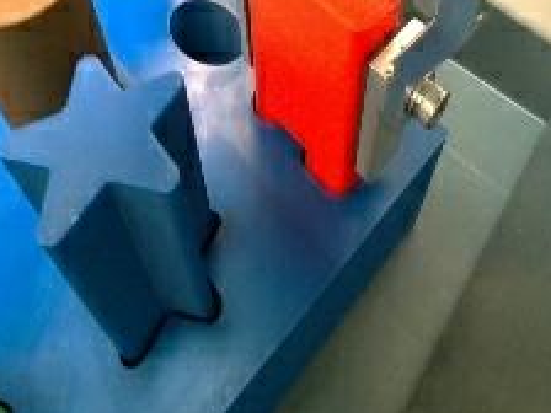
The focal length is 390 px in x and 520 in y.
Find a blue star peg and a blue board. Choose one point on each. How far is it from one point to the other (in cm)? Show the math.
Blue star peg: at (116, 180), depth: about 8.6 cm
Blue board: at (289, 259), depth: about 13.0 cm
Difference in the image plane: about 4.3 cm
Depth difference = 13.0 - 8.6 = 4.4 cm
Distance = sqrt(difference in the image plane^2 + depth difference^2) = sqrt(4.3^2 + 4.4^2) = 6.2 cm
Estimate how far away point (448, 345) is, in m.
0.158
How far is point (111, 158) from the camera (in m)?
0.089
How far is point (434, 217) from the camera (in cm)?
20.0
